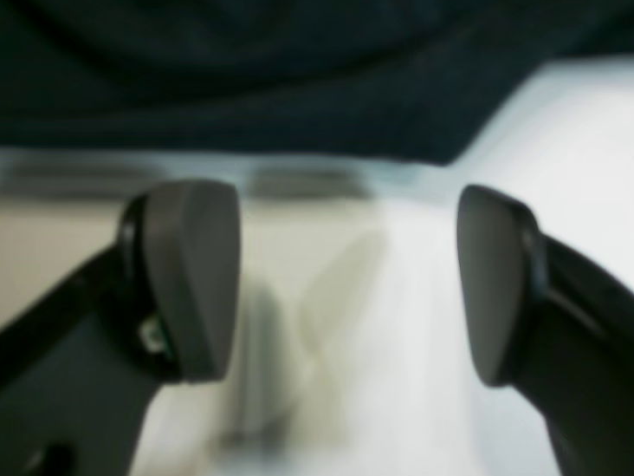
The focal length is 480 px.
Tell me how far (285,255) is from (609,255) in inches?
3.65

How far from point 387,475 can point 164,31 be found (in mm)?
144

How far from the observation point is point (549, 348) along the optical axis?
7.4 centimetres

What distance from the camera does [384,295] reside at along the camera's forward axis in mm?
134

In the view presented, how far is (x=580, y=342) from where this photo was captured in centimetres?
6.7

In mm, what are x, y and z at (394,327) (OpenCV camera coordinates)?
(22, 25, 133)

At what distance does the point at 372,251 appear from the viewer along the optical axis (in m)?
0.135

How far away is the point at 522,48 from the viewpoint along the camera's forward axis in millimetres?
135

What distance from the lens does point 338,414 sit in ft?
0.433

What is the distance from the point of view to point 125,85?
0.148m

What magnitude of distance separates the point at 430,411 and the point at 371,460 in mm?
21

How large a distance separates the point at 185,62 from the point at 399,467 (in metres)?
0.132

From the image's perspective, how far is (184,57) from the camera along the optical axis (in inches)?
5.66

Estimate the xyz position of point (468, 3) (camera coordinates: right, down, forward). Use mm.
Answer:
(45, -69, 139)

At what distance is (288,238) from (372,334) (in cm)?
3.6

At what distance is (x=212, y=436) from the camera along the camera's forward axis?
0.442 ft

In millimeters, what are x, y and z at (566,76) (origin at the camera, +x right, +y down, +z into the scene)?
(73, -47, 136)
